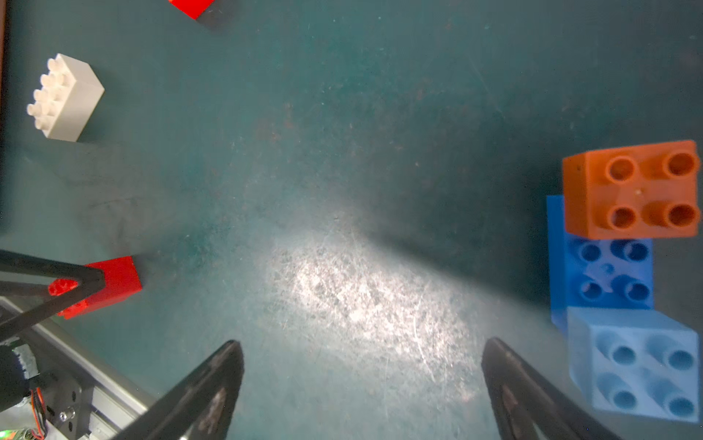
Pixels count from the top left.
[request] How far ahead of the fingertips, in the direction they point, is the blue brick located at (604, 274)?
[reply] 2.6 cm from the fingertips.
[request] Quick check: fingertips to the orange brick located at (631, 191), along the approach axis, how far?
[reply] It's 2.4 cm.
[request] Can you tell me how I should move the hand, sideways, vertically and forward or back, to get to the white brick located at (66, 99)?
[reply] You'd move 25.9 cm left, 7.7 cm up and 17.6 cm forward.
[request] Relative to the gripper, how far over to the left or right is the orange brick located at (631, 191)?
[reply] Something like 10.3 cm right.
[request] Where does the blue brick located at (604, 274) sit, left or right, with respect to the gripper?
[reply] The answer is right.
[request] What planar move lines the claw up with the light-blue brick located at (639, 366), no forward motion?
[reply] Needs 10.8 cm right and 0.1 cm down to point at the light-blue brick located at (639, 366).
